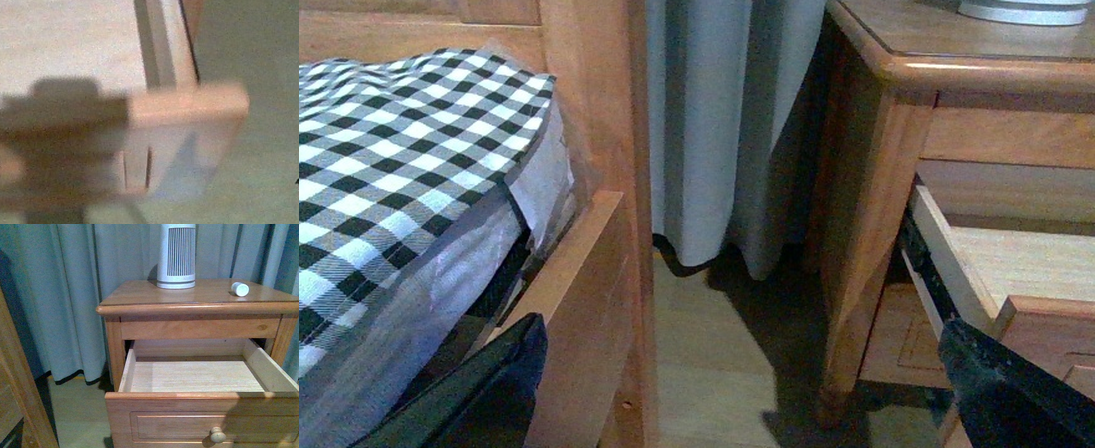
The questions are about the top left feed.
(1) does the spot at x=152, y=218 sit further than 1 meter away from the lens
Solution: no
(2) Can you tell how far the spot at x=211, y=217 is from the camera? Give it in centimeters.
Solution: 57.6 centimeters
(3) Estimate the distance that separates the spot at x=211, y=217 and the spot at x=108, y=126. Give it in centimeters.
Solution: 42.8 centimeters
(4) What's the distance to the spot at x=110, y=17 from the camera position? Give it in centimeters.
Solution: 33.3 centimeters
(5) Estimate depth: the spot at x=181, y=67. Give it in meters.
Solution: 0.220 meters
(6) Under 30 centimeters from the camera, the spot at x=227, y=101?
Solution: yes
